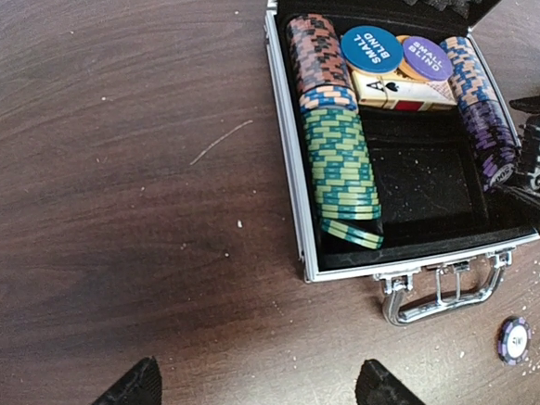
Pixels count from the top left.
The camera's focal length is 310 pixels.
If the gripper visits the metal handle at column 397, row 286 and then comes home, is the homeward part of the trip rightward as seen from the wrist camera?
no
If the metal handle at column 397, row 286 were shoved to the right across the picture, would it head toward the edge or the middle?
the edge
